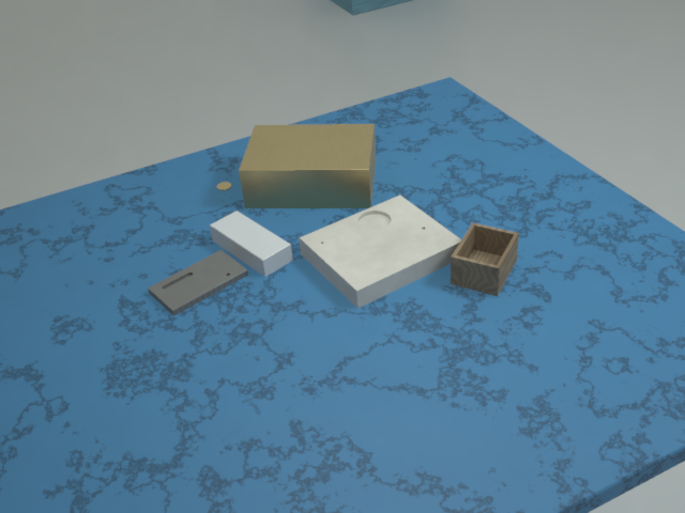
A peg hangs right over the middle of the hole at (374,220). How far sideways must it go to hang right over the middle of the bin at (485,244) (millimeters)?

Roughly 179 millimeters

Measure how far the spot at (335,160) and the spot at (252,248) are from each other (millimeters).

Roughly 207 millimeters

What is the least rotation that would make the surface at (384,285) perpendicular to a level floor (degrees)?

Roughly 0°

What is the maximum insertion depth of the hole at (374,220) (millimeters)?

Roughly 6 millimeters

